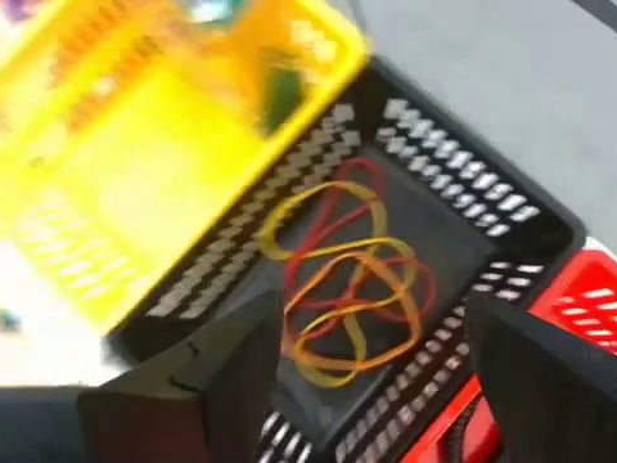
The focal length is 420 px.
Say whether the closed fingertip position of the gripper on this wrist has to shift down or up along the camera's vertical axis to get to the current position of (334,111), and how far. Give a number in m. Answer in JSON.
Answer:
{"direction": "up", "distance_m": 0.068}

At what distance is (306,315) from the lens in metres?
0.200

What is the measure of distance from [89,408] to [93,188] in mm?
209

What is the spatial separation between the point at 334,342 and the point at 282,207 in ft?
0.224

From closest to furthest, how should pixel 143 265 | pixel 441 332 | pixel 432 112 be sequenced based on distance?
pixel 432 112 → pixel 441 332 → pixel 143 265

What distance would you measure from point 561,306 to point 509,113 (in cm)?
63.6

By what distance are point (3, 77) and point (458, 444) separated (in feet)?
0.814

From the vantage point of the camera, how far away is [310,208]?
20.4 cm

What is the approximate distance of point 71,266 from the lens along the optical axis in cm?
18.1

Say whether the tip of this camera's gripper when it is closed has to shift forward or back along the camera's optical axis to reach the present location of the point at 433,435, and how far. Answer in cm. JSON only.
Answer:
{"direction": "forward", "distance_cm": 3.1}

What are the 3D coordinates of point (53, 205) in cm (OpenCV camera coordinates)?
(-12.4, -1.3, 21.3)

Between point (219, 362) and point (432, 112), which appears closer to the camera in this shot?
point (219, 362)

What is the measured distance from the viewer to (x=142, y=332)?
0.169 meters

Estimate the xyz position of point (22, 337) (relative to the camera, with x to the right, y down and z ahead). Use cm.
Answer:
(-23.5, 8.8, 36.2)

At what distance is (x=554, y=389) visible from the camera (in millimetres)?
66

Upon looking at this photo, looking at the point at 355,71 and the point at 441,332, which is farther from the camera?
the point at 441,332

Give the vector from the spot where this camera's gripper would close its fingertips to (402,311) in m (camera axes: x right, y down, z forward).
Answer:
(0.025, 0.019, 0.086)

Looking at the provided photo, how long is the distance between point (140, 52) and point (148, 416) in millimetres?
212

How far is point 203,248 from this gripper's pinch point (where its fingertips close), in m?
0.086

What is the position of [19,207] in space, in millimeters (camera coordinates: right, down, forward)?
(-125, -10, 192)

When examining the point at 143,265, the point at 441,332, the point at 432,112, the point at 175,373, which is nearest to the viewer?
the point at 175,373

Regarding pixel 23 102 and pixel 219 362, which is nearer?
pixel 219 362

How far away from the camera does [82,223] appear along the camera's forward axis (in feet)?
0.711

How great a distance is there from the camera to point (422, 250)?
7.77 inches

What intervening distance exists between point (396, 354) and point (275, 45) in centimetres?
14.1

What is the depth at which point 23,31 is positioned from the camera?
17.9 cm

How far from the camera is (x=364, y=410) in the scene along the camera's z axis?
0.189 m
